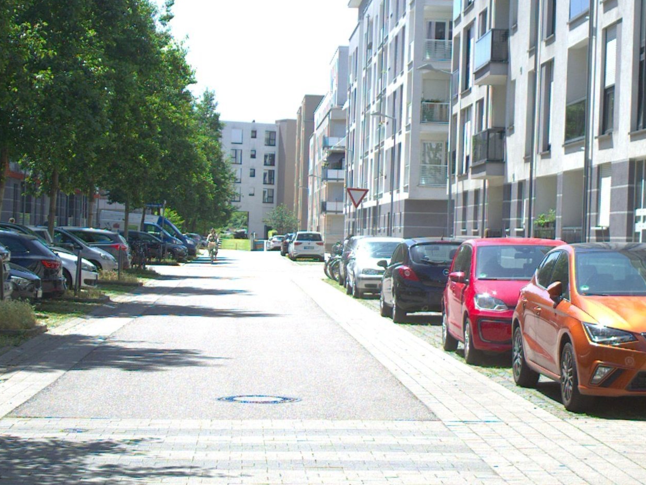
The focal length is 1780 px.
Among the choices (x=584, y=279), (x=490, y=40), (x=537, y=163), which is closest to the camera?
(x=584, y=279)

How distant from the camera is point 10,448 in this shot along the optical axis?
488 inches

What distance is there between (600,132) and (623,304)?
928 inches

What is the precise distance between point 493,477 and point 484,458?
1.03 meters

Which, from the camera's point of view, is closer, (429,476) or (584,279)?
(429,476)

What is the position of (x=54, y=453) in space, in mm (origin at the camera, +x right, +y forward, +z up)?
(-1846, 12185, -1443)

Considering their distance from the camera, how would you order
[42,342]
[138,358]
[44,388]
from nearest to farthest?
[44,388] < [138,358] < [42,342]

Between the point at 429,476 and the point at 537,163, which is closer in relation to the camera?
the point at 429,476

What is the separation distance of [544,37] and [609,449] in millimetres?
35412

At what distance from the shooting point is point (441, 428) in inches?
569

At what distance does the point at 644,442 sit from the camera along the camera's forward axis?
13287 millimetres

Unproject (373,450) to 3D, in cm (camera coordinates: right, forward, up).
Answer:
(36, 1268, -147)

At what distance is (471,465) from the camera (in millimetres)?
12010

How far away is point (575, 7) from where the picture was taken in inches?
1694

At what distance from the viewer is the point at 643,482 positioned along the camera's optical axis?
11.2m

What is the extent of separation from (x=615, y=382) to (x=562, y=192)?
101 ft

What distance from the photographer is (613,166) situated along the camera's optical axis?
3766 centimetres

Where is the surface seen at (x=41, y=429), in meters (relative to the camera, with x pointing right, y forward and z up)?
(-2.19, 13.77, -1.45)

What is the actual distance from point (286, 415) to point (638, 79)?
22087mm

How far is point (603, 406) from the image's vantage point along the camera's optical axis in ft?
49.3

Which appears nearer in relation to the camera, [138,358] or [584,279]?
[584,279]

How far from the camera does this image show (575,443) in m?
13.3

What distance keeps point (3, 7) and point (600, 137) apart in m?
16.2
